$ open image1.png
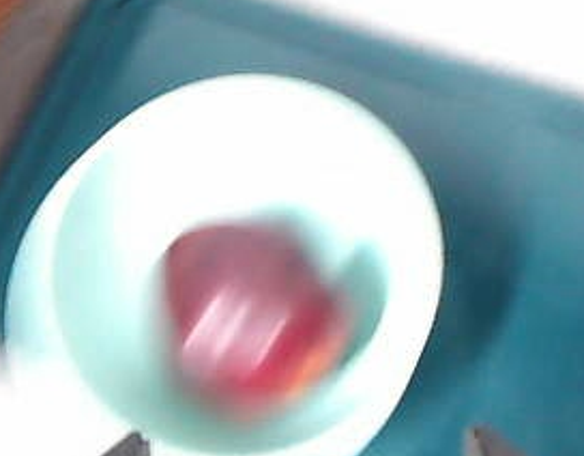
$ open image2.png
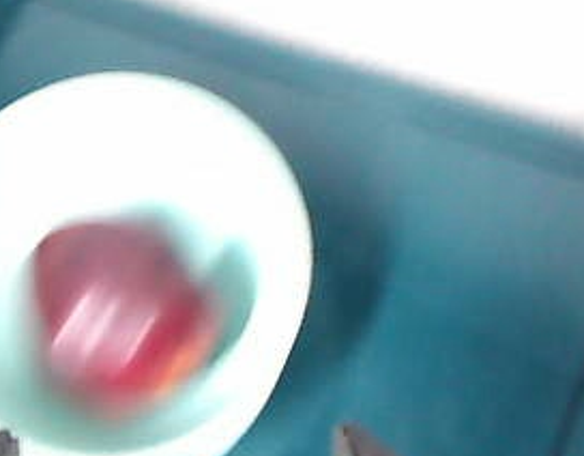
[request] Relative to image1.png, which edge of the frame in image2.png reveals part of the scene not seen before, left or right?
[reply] right
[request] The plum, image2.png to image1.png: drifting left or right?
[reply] right
